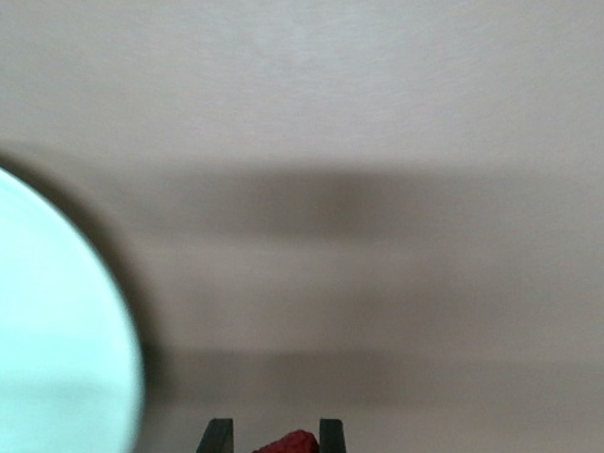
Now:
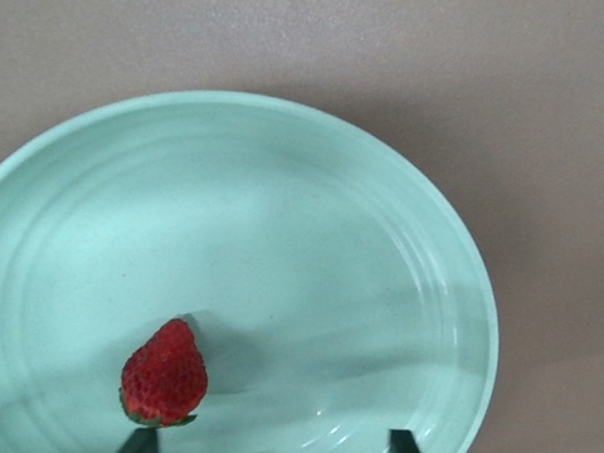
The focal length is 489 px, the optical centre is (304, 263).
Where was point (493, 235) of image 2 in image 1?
[185, 305]
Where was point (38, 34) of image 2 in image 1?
out of view
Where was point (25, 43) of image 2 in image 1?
out of view
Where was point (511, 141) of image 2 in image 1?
[200, 232]
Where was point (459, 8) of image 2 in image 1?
[160, 122]
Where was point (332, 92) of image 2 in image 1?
[60, 163]
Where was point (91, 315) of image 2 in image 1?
out of view
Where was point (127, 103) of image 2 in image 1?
out of view
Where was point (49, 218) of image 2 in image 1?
out of view
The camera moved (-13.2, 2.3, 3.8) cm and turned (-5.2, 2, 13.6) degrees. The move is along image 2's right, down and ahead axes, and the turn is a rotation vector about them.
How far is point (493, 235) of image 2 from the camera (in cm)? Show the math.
In image 1: (185, 305)
Lens distortion: small
With the camera's turn undone = (185, 305) rotated by (5.2, -2, -13.6) degrees = (176, 290)
Parallax in x = 176 - 493 = -317 px
Pixels from centre = 176 - 304 = -128 px
Depth = (focal length * move right - pixels from centre * move ahead) / parallax = (489 * (-13.2) - (-128) * 3.8) / (-317) = (-6454.8 - (-486.4)) / (-317) = -5968.4 / (-317) = 18.8 cm
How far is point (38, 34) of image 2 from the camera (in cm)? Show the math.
In image 1: out of view, so can't triangulate
Depth ≈ 15.3 cm
